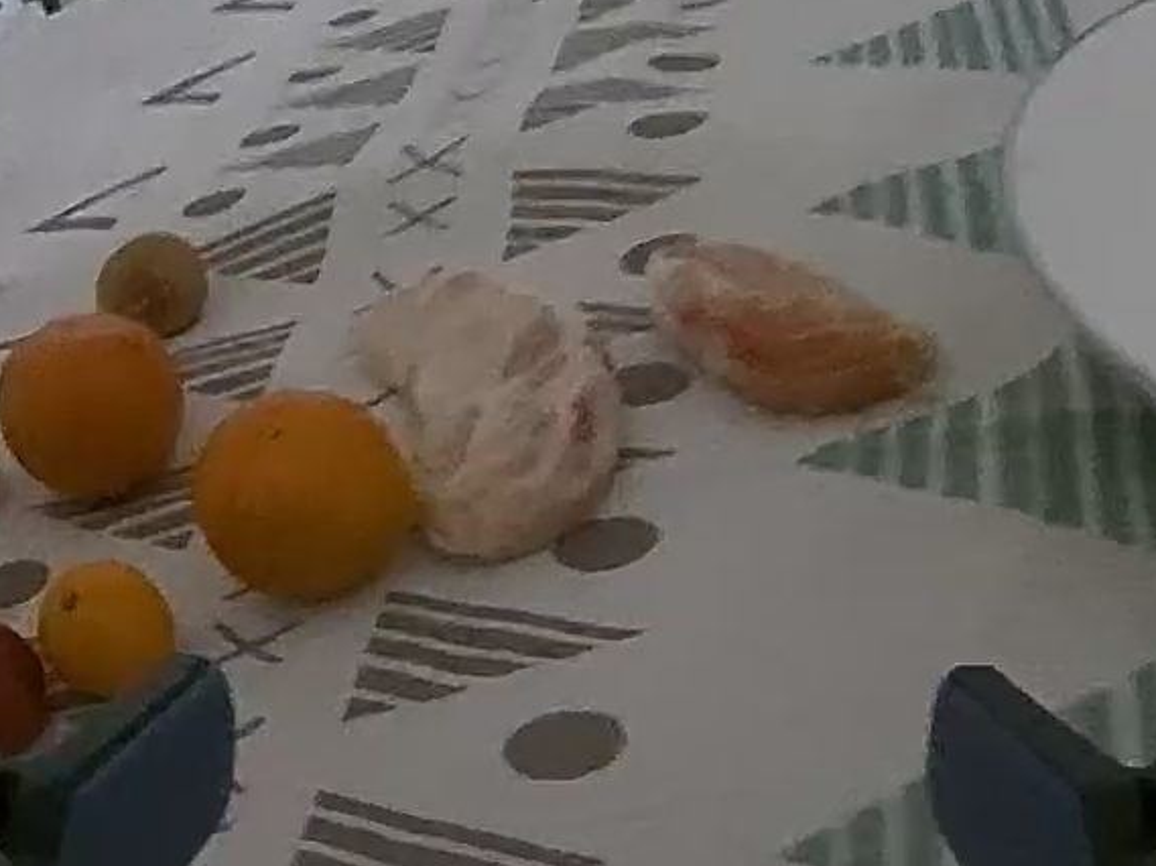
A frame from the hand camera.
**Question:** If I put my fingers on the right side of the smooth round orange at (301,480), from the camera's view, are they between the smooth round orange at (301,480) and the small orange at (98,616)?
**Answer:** no

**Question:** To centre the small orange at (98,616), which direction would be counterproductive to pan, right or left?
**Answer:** right

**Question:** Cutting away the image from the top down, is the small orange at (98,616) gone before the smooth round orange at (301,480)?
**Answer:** no

